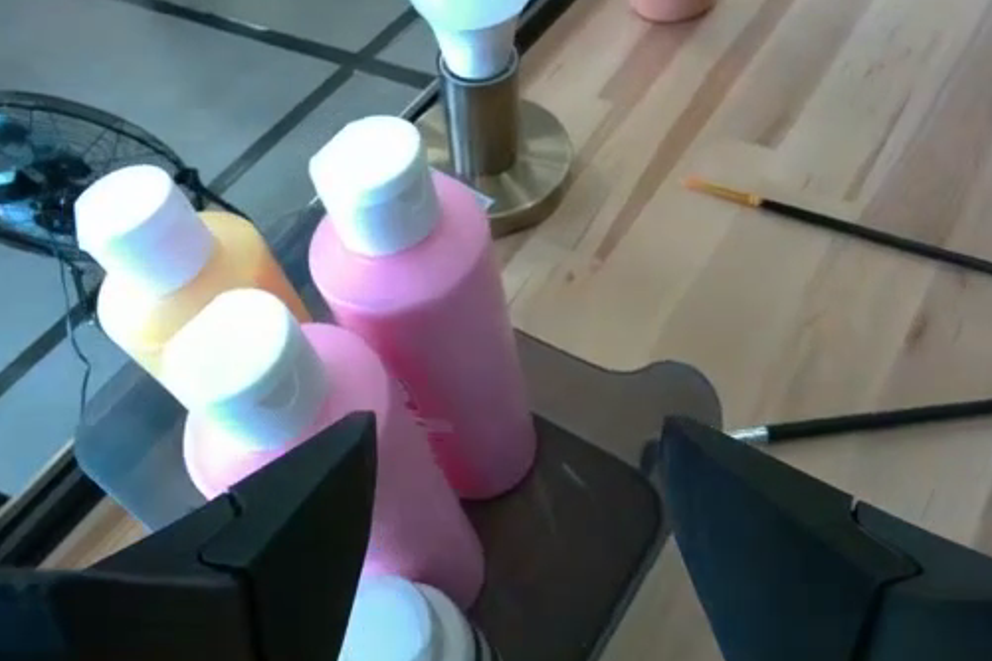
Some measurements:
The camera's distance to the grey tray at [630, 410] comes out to 27.8 cm.
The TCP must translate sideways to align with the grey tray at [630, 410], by 6.2 cm to the right.
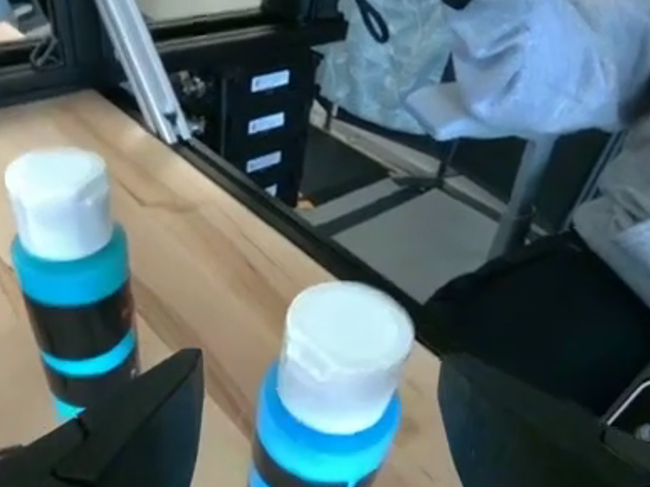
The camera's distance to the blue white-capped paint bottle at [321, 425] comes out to 11.8 cm.
